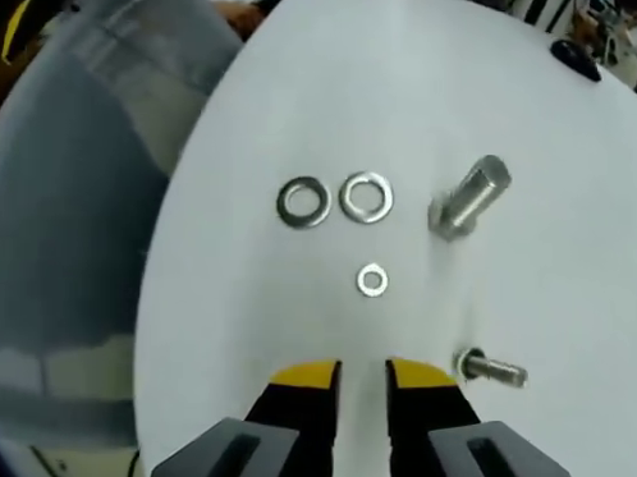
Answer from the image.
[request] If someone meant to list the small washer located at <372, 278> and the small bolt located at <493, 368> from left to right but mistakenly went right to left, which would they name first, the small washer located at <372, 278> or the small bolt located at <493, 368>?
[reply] the small bolt
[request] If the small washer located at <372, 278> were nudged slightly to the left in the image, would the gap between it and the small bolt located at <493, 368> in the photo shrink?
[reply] no
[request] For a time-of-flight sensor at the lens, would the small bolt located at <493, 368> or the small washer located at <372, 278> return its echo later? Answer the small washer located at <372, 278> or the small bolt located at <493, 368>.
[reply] the small washer
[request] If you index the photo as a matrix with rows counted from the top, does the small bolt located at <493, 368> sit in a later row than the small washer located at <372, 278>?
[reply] yes
